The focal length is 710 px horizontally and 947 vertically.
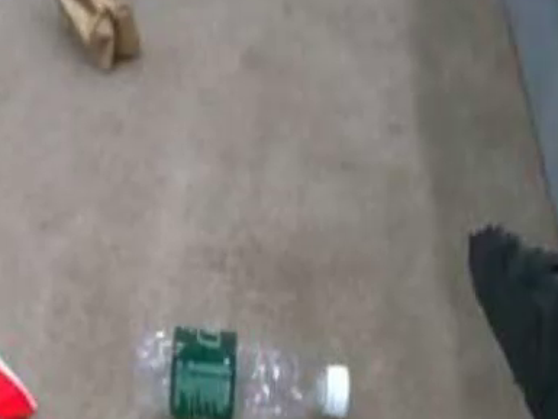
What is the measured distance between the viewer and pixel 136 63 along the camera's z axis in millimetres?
973

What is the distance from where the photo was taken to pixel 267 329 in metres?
0.687

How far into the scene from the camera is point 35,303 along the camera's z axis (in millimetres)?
685

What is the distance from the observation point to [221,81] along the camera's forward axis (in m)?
0.954

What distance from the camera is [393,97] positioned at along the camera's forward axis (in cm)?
94.3

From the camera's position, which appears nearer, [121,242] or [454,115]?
[121,242]

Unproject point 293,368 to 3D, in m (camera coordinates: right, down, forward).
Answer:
(0.010, 0.100, 0.601)

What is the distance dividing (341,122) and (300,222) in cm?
15.7

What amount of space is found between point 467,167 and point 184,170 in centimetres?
32.0

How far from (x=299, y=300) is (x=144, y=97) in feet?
1.107

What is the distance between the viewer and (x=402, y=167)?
0.855m

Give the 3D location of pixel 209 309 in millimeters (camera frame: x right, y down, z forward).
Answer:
(-70, 75, 697)

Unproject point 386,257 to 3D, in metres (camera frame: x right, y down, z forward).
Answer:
(0.105, 0.038, 0.761)

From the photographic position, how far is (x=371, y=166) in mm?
853

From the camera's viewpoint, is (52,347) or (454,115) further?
(454,115)

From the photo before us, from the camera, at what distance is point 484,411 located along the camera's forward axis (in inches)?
25.49

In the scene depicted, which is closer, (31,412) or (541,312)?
(541,312)

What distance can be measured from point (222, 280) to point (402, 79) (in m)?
0.373

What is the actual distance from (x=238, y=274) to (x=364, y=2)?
0.489 metres

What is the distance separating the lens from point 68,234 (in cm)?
75.2

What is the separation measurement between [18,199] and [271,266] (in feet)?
0.983

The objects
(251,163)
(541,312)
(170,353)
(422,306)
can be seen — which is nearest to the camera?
(541,312)

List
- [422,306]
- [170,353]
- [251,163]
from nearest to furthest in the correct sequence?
[170,353]
[422,306]
[251,163]
